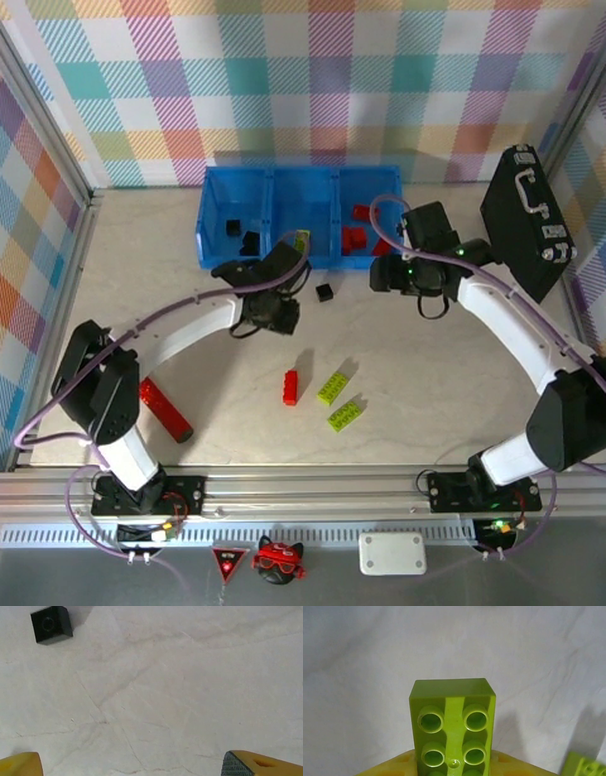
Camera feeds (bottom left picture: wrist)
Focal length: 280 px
Determine whether the black brick @ 51,624 is within 17 inches of the end-effector fingertips.
Yes.
